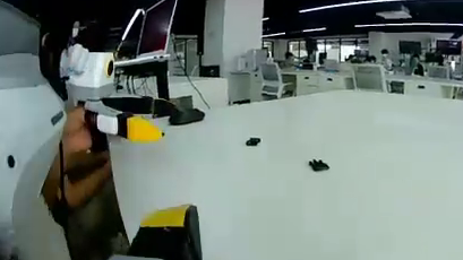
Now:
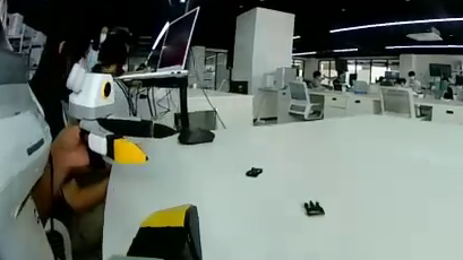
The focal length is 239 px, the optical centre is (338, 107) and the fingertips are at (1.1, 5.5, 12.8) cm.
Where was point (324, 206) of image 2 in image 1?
[328, 163]
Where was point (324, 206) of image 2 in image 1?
[328, 163]
